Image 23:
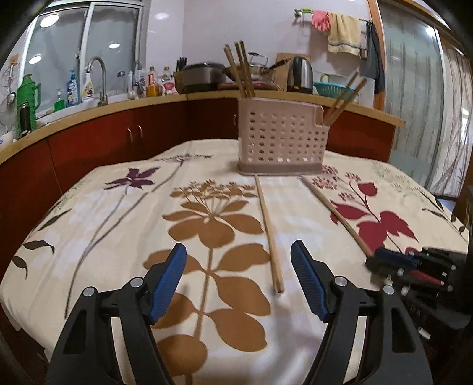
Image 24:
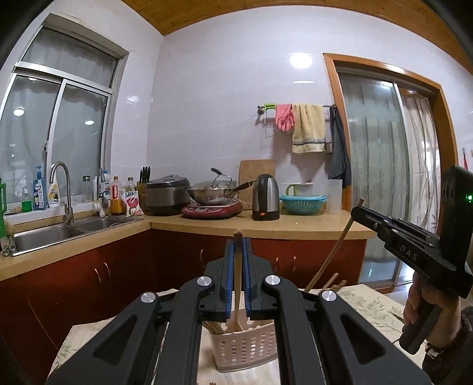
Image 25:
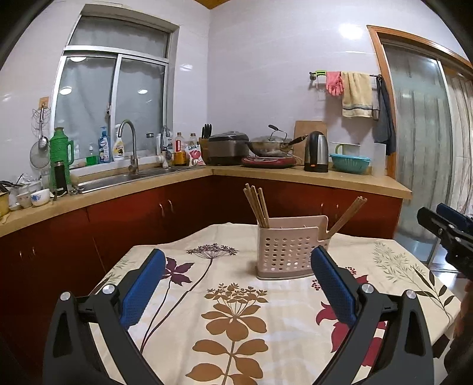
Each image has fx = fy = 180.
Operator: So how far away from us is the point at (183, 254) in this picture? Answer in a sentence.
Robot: It's roughly 53.6 cm from the lens.
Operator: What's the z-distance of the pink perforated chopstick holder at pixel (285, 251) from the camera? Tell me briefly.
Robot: About 40.1 cm.
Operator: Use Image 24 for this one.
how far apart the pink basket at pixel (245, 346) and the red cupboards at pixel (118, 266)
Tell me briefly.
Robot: Approximately 71.7 cm.
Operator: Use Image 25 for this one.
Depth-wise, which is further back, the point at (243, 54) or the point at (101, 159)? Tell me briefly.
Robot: Looks like the point at (243, 54).
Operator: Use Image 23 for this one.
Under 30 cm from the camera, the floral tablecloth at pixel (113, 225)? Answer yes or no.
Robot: yes
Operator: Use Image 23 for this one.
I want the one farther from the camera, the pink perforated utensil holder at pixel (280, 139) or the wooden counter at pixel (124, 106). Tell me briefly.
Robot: The wooden counter.
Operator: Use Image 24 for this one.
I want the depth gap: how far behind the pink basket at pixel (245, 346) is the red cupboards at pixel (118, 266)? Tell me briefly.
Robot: About 42.2 cm further away.
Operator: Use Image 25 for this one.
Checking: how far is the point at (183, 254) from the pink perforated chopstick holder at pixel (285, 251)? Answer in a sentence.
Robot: I'd say 31.9 cm.
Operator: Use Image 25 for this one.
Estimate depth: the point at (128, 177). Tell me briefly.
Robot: Close to 87.2 cm.
